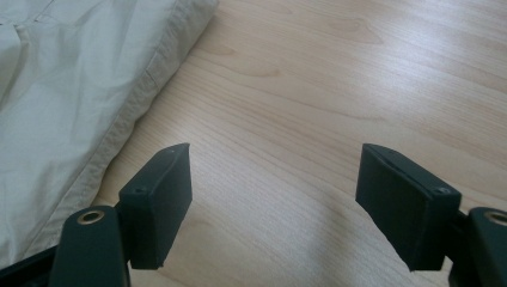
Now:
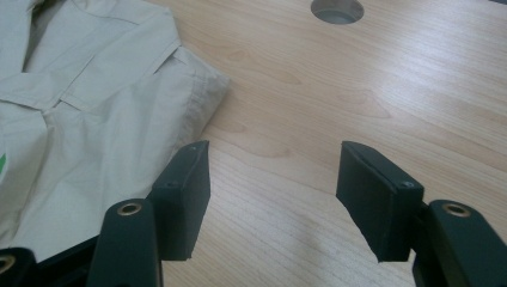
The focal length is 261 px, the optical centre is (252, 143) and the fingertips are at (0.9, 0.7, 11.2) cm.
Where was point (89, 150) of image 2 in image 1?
[64, 55]
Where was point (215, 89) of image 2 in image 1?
[202, 3]
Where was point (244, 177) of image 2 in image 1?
[233, 94]
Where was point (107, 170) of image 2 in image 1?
[83, 66]
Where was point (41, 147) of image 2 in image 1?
[13, 59]
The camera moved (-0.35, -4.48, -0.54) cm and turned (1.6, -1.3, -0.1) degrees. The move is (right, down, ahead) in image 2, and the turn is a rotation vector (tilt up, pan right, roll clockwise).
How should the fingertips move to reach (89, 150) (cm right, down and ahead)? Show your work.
Match in image 1: (64, 55)
Lens distortion: small
With the camera's turn undone = (64, 55) rotated by (-1.6, 1.3, 0.1) degrees = (75, 64)
Shift in y = 64 - 150 = -86 px
Pixels from centre = 64 - 143 = -79 px
Depth = (focal length * move down - pixels from centre * move ahead) / shift = (261 * (-4.48) - (-79) * (-0.54)) / (-86) = (-1169.28 - 42.66) / (-86) = -1211.94 / (-86) = 14.1 cm
Right of the camera = (x - centre x) * depth / focal length = (89 - 252) * 14.1 / 261 = -8.8 cm
Down from the camera = (y - centre y) * depth / focal length = (150 - 143) * 14.1 / 261 = 0.4 cm
Offset = (right, down, depth) - fingertips = (-8.8, 0.4, 14.1) - (0.9, 0.7, 11.2) = (-9.7, -0.3, 2.9) cm
Would closing now pinch that exact spot? no
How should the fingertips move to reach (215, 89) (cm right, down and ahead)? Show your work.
Match in image 1: (202, 3)
Lens distortion: small
With the camera's turn undone = (202, 3) rotated by (-1.6, 1.3, 0.1) degrees = (209, 13)
Shift in y = 13 - 89 = -76 px
Pixels from centre = 13 - 143 = -130 px
Depth = (focal length * move down - pixels from centre * move ahead) / shift = (261 * (-4.48) - (-130) * (-0.54)) / (-76) = (-1169.28 - 70.2) / (-76) = -1239.48 / (-76) = 16.3 cm
Right of the camera = (x - centre x) * depth / focal length = (215 - 252) * 16.3 / 261 = -2.3 cm
Down from the camera = (y - centre y) * depth / focal length = (89 - 143) * 16.3 / 261 = -3.4 cm
Offset = (right, down, depth) - fingertips = (-2.3, -3.4, 16.3) - (0.9, 0.7, 11.2) = (-3.2, -4.1, 5.1) cm
Would closing now pinch that exact spot? no
